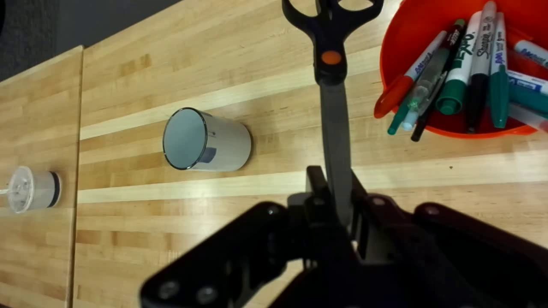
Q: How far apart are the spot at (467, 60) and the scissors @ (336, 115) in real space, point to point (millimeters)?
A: A straight line from the spot at (467, 60) to the scissors @ (336, 115) would be 168 millimeters long.
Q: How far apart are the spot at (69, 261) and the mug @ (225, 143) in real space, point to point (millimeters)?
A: A straight line from the spot at (69, 261) to the mug @ (225, 143) would be 491 millimeters long.
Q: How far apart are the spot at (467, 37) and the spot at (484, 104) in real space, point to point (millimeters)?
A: A straight line from the spot at (467, 37) to the spot at (484, 104) would be 65 millimeters long.
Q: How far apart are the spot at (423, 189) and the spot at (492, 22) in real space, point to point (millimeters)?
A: A straight line from the spot at (423, 189) to the spot at (492, 22) would be 157 millimeters long.
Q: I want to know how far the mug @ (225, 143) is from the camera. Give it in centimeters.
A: The depth of the mug @ (225, 143) is 37.3 centimeters.
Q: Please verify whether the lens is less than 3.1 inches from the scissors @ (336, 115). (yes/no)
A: no
